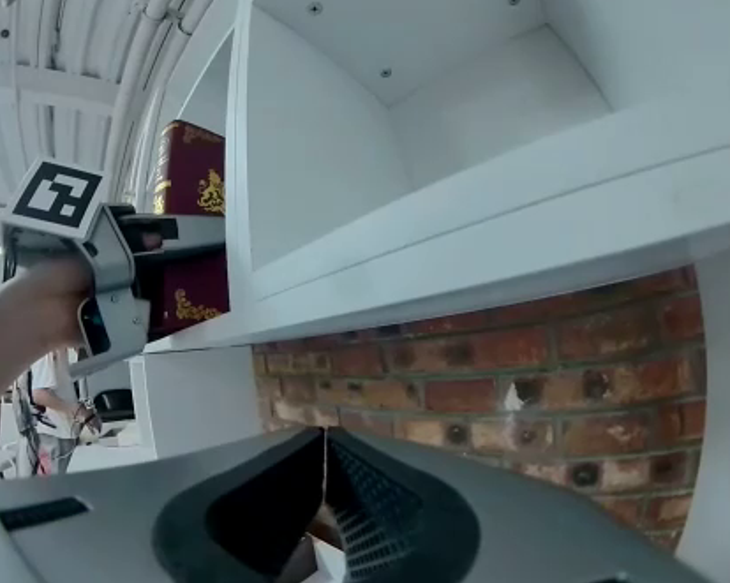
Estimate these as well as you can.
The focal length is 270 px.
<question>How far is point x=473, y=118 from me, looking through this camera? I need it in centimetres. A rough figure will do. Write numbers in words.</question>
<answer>twenty-nine centimetres</answer>
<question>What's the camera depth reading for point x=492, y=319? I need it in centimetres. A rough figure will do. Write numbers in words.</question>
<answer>thirty-three centimetres</answer>
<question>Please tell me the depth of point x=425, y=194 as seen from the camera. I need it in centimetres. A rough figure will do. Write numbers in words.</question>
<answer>seven centimetres</answer>
